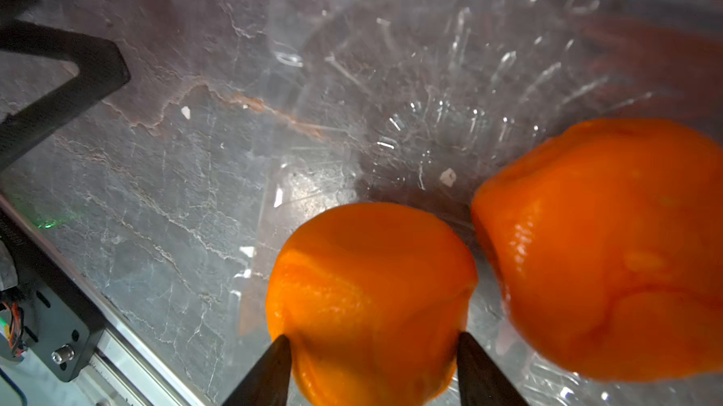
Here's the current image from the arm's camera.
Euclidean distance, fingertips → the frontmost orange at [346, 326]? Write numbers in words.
twenty-six millimetres
